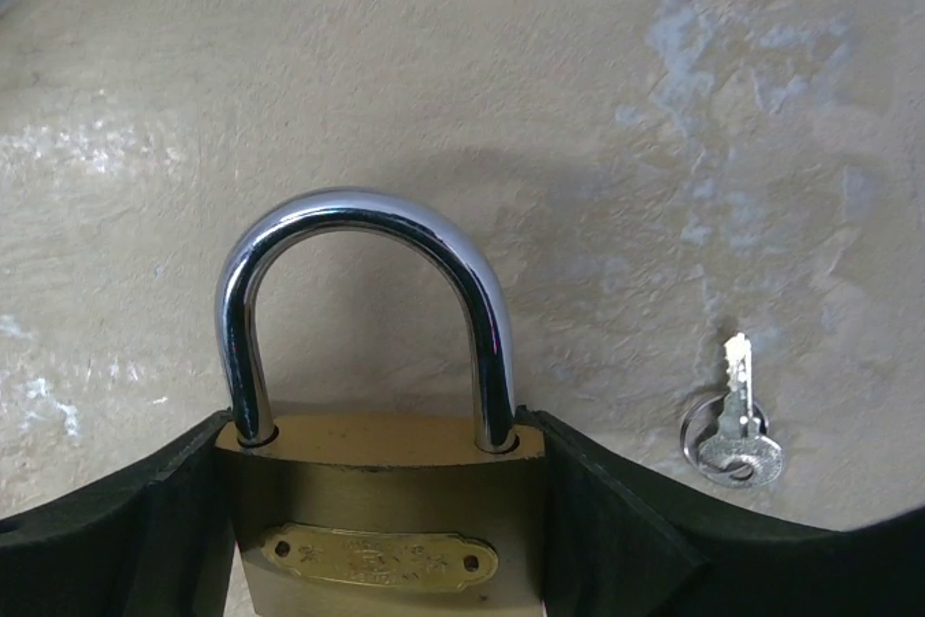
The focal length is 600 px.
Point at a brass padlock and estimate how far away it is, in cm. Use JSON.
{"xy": [389, 501], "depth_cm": 10.7}
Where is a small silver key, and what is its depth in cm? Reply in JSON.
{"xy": [739, 453], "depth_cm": 15.4}
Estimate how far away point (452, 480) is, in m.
0.106
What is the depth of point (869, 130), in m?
0.129
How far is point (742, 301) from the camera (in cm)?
14.2
